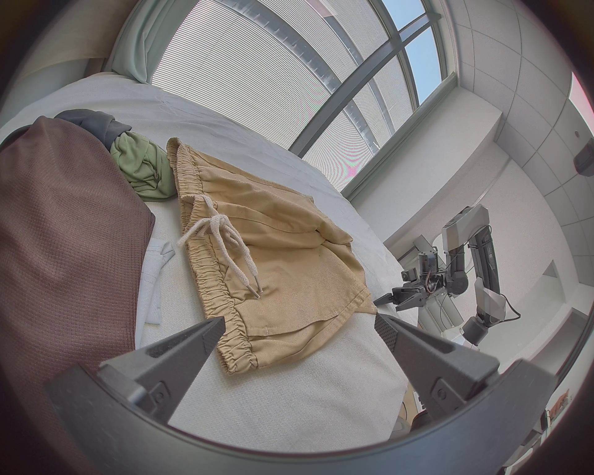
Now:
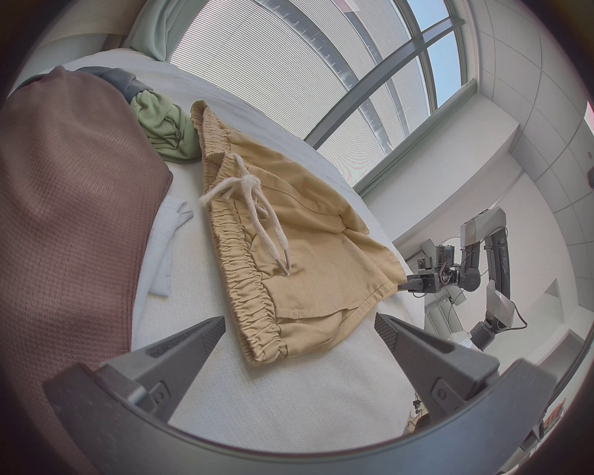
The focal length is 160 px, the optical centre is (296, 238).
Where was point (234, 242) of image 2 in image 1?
[210, 274]
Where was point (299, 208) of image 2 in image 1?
[271, 232]
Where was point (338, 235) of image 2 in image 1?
[316, 249]
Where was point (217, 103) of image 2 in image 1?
[196, 126]
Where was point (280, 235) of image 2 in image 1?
[249, 264]
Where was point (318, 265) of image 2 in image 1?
[293, 283]
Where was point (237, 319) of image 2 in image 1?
hidden
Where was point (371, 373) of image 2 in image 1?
[350, 378]
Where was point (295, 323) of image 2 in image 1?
[266, 339]
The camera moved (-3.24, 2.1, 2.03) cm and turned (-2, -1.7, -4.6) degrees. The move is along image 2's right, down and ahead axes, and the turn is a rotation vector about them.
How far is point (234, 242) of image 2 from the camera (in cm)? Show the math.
In image 1: (210, 274)
Lens distortion: too large to triangulate
Depth by eye ≈ 12.7 cm
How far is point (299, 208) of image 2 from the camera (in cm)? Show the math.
In image 1: (271, 232)
Lens distortion: small
Corrected for the turn = (271, 232) rotated by (2, 1.7, 4.6) degrees = (277, 225)
Shift in x = 277 − 299 = -22 px
Pixels from centre = 277 − 296 = -19 px
Depth = (focal length × move right − pixels from centre × move ahead) ÷ shift = (160 × (-3.24) − (-19) × 2.03) ÷ (-22) = (-518.4 − (-38.57)) ÷ (-22) = -479.83 ÷ (-22) = 21.8 cm
